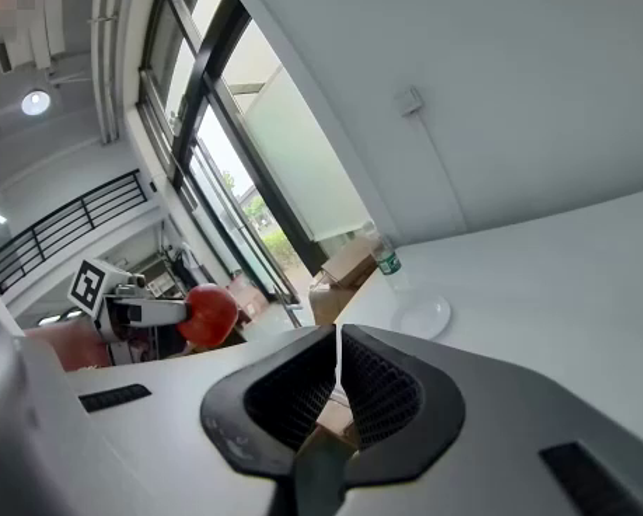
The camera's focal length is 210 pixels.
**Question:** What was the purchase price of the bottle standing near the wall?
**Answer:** The price of the bottle cannot be determined from the photo.

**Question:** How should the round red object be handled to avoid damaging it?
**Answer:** Grip it gently and evenly.

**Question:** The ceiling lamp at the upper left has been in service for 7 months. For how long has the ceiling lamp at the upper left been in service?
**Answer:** The ceiling lamp has been in service for 7 months.

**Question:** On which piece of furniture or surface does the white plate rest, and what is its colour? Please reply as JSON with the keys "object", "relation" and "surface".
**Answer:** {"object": "white plate", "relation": "on", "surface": "white tabletop"}

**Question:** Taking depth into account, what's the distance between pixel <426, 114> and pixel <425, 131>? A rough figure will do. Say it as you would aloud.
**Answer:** six centimetres

